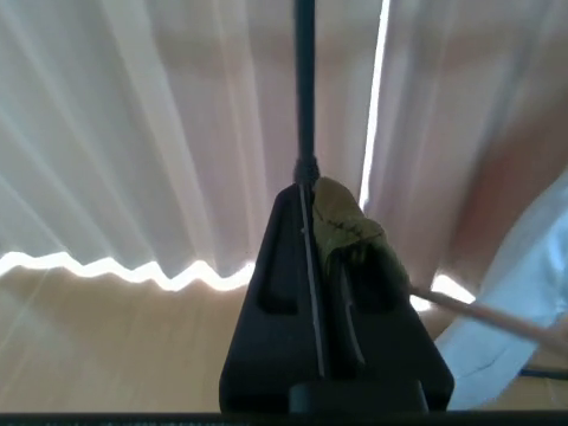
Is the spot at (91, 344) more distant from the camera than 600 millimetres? yes
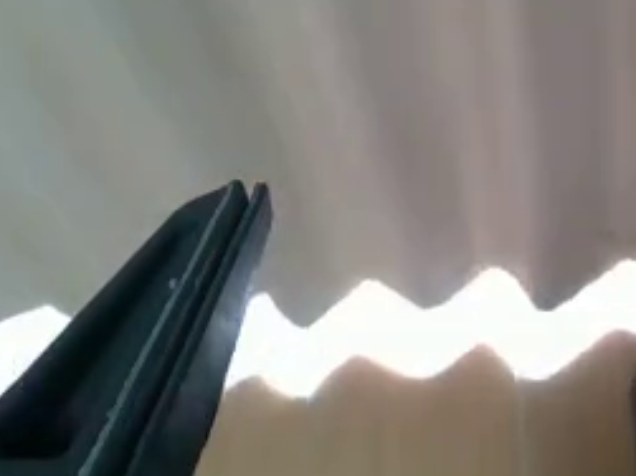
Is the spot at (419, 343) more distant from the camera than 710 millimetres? yes
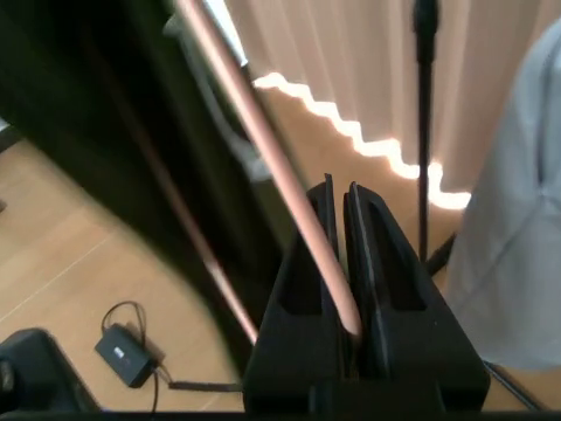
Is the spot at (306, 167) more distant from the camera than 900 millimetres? yes
